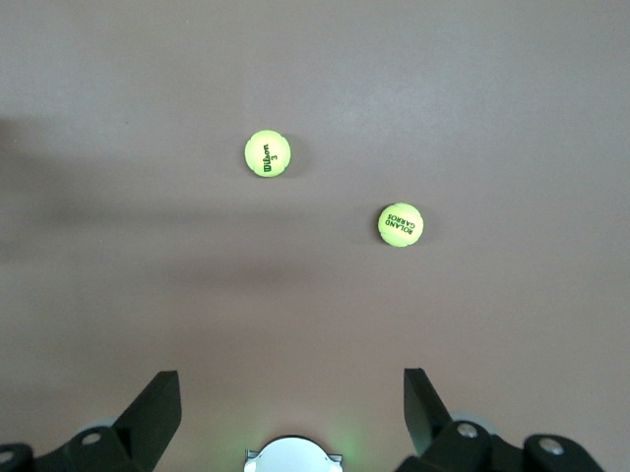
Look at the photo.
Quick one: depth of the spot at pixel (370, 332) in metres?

0.671

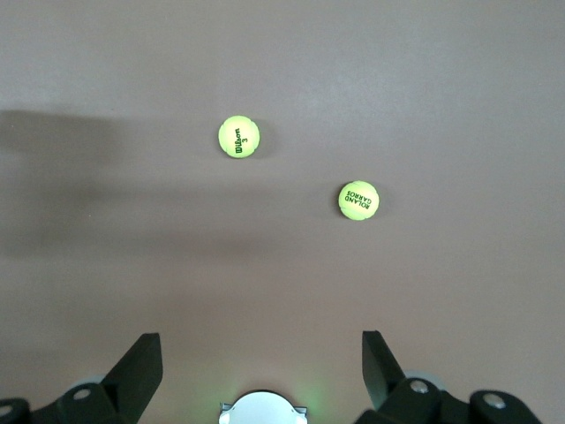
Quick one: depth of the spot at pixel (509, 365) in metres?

0.697

